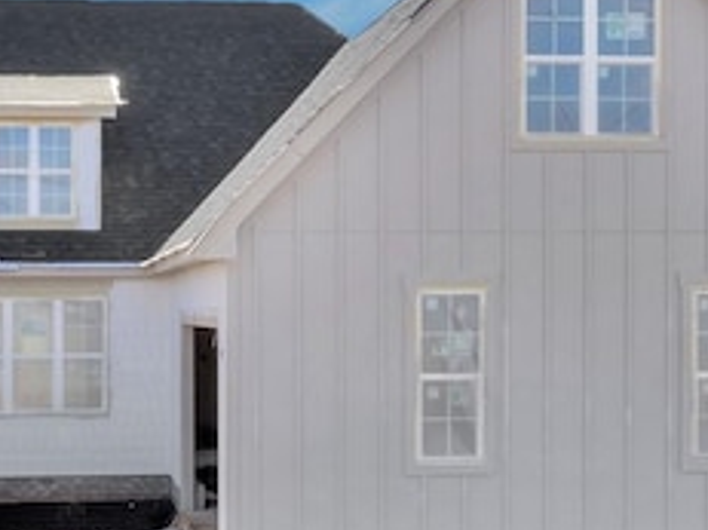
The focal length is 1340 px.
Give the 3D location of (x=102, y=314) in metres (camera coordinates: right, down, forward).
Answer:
(-3.67, 0.71, 19.18)

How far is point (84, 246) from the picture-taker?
63.8 feet

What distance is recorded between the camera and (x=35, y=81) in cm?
2053

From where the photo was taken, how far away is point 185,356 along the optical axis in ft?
60.7

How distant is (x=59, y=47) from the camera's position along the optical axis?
22692mm

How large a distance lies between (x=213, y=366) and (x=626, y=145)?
32.2 ft

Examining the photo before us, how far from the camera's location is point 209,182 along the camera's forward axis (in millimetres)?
20776

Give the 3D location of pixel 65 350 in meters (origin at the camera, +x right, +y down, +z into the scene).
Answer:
(-4.19, 1.24, 19.05)

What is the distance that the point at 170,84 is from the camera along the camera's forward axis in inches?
887

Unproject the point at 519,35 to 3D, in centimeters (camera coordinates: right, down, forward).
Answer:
(152, -214, 1288)

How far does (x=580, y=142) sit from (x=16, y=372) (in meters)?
9.55

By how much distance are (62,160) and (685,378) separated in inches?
416

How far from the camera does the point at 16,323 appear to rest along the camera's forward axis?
1891cm

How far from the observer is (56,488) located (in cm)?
1880

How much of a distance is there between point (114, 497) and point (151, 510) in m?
0.57

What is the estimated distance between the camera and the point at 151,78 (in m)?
22.6
